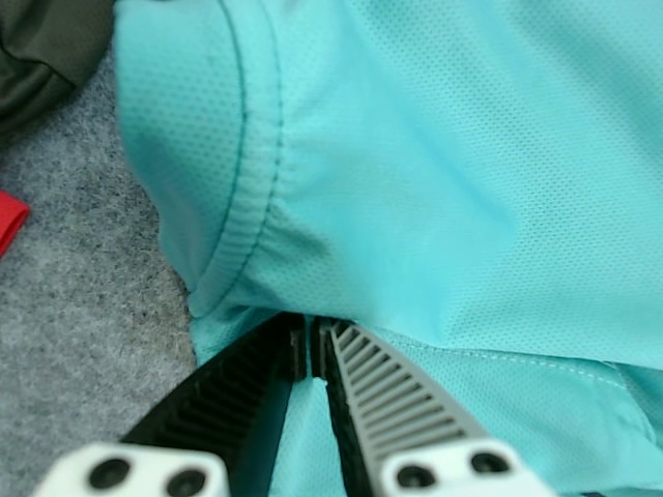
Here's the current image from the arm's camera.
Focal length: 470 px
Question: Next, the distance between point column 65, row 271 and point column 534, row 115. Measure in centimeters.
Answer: 15.3 cm.

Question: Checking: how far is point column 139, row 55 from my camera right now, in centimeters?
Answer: 9.2 cm.

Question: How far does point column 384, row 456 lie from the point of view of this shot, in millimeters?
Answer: 78 mm.

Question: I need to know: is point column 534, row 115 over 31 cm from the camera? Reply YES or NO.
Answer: NO.

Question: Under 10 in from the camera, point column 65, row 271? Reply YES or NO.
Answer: YES.

